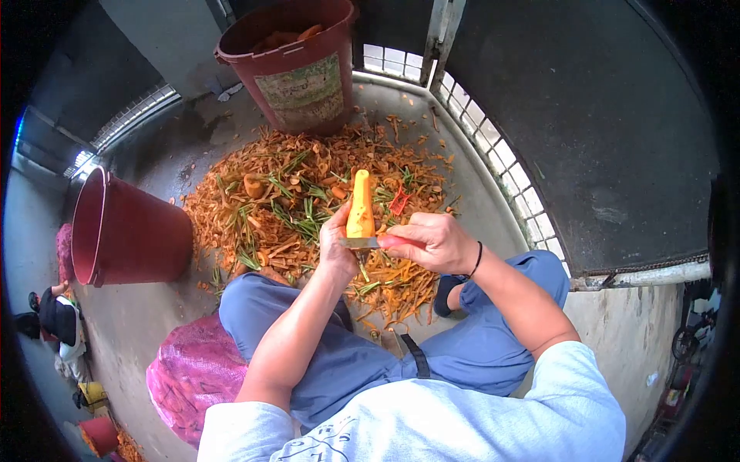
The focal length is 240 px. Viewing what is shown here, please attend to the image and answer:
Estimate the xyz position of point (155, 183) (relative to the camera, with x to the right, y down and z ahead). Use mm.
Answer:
(-1184, -287, 911)

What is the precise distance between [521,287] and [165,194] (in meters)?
1.443

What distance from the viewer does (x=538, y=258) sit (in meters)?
0.357

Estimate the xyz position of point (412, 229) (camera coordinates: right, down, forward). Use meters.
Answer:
(0.065, -0.008, 0.332)

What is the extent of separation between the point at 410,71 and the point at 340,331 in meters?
1.075

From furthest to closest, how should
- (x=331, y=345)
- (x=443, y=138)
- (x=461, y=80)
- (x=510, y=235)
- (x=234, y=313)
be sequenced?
1. (x=443, y=138)
2. (x=510, y=235)
3. (x=461, y=80)
4. (x=331, y=345)
5. (x=234, y=313)

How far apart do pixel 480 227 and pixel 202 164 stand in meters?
1.300

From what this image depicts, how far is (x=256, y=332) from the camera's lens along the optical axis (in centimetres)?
35.6

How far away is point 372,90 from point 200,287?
1196mm

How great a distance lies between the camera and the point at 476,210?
2.863ft

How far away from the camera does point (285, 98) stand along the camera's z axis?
61.9cm

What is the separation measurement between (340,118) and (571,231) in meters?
0.946

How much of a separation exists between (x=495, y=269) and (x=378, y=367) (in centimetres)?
28.5

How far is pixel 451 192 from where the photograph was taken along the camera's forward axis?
0.878 m

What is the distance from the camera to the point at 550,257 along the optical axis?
13.96 inches

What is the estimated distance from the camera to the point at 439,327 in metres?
0.801

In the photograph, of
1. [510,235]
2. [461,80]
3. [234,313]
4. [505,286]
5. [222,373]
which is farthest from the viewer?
[510,235]

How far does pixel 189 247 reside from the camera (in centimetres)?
83.8

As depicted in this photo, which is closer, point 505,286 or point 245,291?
point 505,286

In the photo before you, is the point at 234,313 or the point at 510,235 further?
the point at 510,235

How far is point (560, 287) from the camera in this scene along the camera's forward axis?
1.076 ft

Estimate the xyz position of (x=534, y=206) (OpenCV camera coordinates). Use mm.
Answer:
(743, -125, 855)

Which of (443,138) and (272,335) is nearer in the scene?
(272,335)
